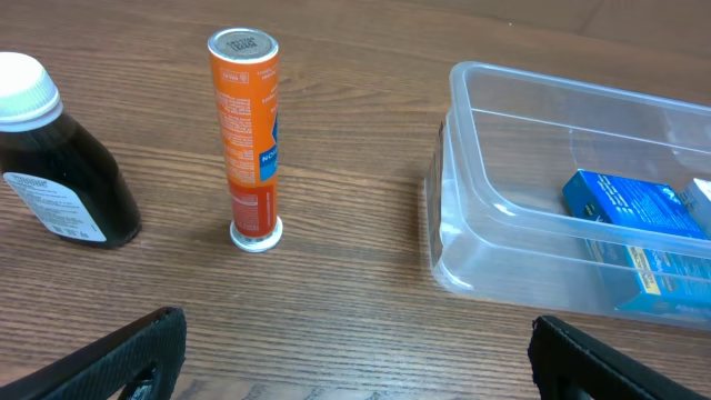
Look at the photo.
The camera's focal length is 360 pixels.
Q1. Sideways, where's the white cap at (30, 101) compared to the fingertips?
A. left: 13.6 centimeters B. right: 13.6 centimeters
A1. A. left: 13.6 centimeters

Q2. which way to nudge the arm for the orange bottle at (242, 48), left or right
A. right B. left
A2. B. left

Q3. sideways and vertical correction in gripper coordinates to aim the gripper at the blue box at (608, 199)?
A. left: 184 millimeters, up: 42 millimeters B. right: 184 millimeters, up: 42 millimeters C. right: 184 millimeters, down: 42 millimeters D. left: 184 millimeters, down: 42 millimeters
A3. C. right: 184 millimeters, down: 42 millimeters

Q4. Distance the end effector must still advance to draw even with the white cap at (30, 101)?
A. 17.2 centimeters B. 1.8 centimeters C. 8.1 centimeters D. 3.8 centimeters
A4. C. 8.1 centimeters

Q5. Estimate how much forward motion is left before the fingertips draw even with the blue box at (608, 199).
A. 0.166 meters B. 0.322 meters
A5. A. 0.166 meters

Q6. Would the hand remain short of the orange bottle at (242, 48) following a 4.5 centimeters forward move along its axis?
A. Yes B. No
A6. A. Yes

